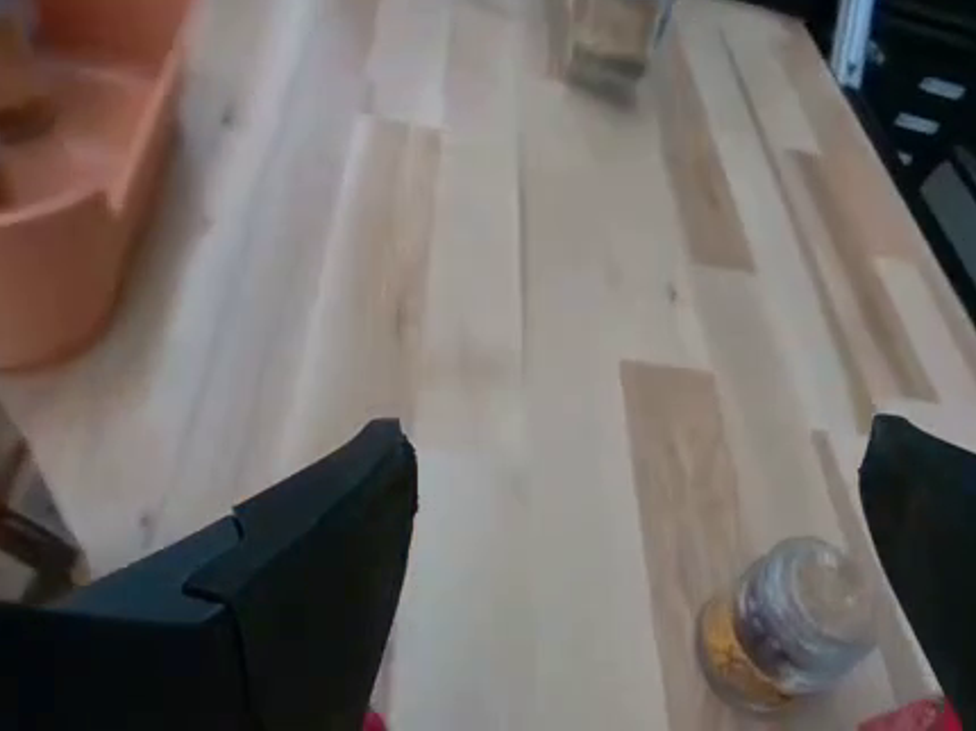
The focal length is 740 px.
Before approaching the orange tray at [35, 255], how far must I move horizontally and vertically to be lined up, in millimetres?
left by 161 millimetres, up by 5 millimetres
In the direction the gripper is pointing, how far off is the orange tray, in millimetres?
approximately 102 millimetres
